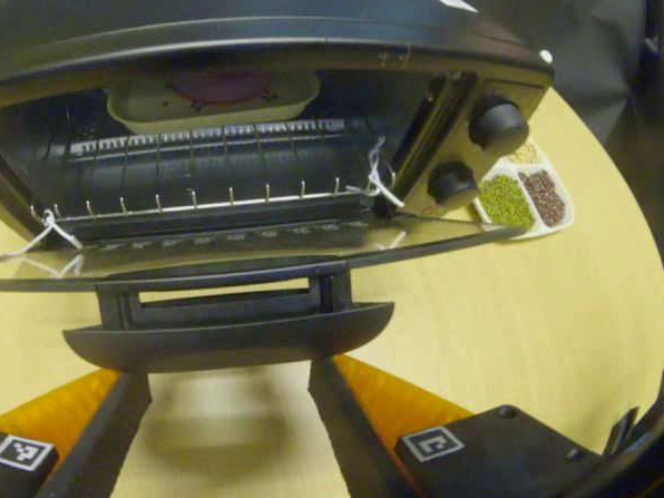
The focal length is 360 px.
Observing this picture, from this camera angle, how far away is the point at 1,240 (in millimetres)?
197

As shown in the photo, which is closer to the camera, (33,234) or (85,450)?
(85,450)

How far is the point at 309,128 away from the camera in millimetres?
248

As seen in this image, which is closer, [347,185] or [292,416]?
[292,416]

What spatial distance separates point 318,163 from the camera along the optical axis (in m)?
0.24

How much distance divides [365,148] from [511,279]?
0.19 meters

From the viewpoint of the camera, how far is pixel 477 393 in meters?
0.24

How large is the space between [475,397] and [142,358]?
0.800 feet

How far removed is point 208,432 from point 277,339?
0.14 m

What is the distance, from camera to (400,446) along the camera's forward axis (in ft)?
0.27

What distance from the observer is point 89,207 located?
0.18 m

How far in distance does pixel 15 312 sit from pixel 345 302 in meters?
0.24

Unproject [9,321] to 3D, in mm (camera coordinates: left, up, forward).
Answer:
(223, -73, 176)

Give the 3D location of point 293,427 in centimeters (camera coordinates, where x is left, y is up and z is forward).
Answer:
(1.4, -12.9, 20.2)

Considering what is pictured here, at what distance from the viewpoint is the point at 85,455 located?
63 millimetres

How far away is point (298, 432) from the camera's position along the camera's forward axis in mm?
201

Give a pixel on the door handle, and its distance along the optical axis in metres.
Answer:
(228, 335), 0.098 metres

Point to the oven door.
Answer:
[217,254]

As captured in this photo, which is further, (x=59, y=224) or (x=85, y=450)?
(x=59, y=224)
